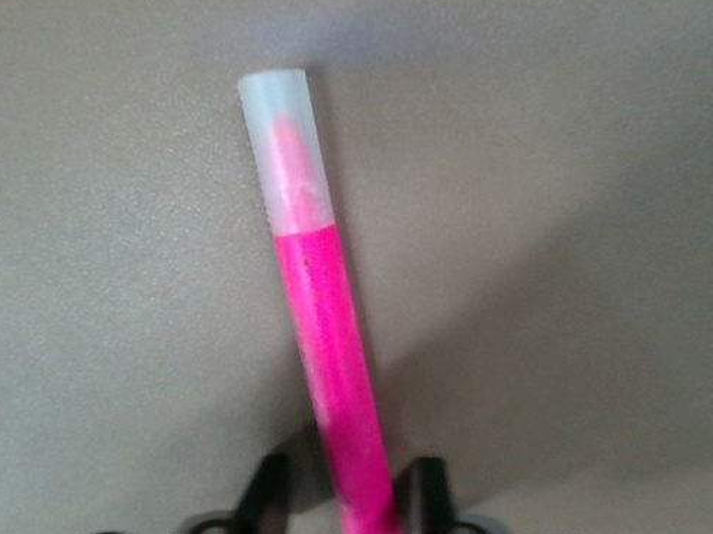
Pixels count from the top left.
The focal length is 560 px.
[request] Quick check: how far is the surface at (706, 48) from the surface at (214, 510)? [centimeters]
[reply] Just about 16.9 centimeters.
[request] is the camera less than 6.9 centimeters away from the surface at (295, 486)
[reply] No
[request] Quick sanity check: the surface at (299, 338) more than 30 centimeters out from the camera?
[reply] No
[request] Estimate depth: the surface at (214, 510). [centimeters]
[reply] Close to 15.7 centimeters.
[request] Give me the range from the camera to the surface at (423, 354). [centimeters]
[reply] Approximately 14.2 centimeters.
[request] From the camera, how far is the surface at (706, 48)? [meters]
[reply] The camera is 0.120 meters from the surface at (706, 48).
